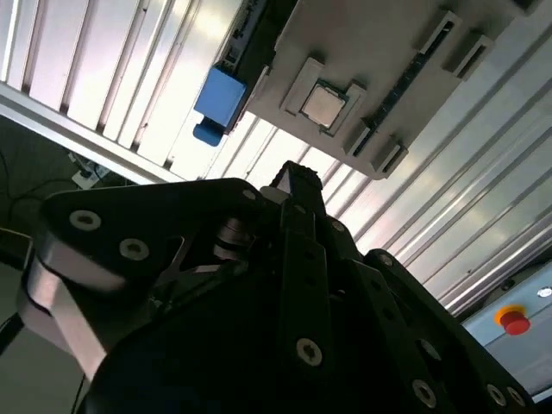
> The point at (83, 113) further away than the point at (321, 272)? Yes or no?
Yes.
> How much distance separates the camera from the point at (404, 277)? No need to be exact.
11 centimeters.
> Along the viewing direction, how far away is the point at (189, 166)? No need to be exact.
39 centimeters.
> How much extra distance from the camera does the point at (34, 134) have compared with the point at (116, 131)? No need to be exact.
90 centimeters.
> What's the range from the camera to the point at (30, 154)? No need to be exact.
131 centimeters.
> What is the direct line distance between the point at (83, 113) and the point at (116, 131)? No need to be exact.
4 centimeters.
